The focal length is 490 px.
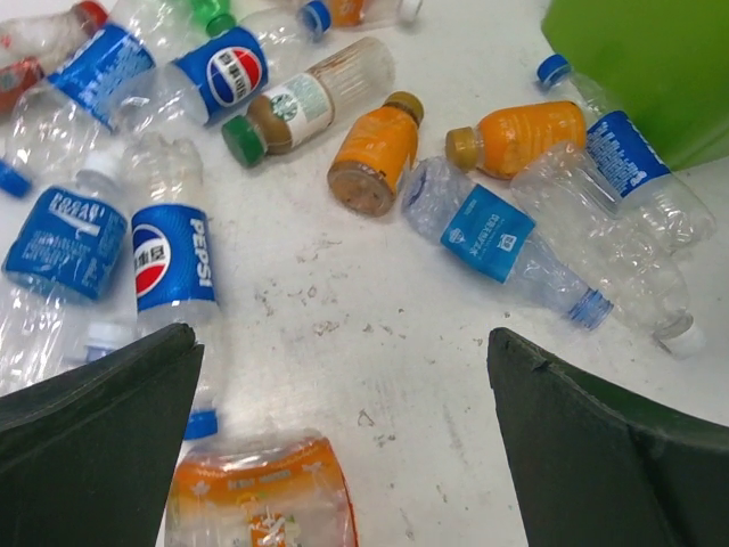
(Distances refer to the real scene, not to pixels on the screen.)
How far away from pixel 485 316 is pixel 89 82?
1.276 ft

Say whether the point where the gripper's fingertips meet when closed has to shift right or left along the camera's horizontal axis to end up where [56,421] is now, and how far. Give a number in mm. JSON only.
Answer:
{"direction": "left", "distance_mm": 43}

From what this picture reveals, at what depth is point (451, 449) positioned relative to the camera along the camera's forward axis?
15.01 inches

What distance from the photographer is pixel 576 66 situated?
1.766 feet

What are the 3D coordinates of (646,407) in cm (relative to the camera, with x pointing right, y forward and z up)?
(5.0, 8.7, -2.4)

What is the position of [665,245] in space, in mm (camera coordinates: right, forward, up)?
(262, 430, 24)

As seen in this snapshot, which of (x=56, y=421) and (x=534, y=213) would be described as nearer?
(x=56, y=421)

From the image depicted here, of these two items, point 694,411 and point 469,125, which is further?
point 469,125

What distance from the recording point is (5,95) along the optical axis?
398 millimetres

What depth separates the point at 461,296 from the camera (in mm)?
431

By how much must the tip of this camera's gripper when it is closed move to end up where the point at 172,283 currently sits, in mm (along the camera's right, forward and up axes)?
(-127, 194, 12)

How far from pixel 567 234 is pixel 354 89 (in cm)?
22.9

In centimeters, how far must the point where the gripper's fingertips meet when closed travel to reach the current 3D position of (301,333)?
25.6

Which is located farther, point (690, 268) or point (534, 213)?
point (690, 268)

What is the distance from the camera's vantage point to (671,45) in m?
0.43

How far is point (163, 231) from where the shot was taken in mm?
353

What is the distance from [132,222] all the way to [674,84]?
0.47 m

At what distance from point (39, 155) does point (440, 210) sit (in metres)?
0.34

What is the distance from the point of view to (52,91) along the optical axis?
405mm

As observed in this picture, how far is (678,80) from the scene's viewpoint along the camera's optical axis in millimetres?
434

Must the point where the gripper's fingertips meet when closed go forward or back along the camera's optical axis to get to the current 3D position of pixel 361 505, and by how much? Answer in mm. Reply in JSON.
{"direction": "forward", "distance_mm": 208}

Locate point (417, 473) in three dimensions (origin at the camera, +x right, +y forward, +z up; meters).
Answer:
(0.040, 0.372, -0.151)

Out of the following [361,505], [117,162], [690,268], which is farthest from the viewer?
[690,268]

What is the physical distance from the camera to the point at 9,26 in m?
0.42

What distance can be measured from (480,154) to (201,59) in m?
0.26

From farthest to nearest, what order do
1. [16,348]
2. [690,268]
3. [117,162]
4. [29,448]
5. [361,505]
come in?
[690,268] → [117,162] → [361,505] → [16,348] → [29,448]

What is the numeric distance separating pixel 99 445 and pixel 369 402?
0.31 meters
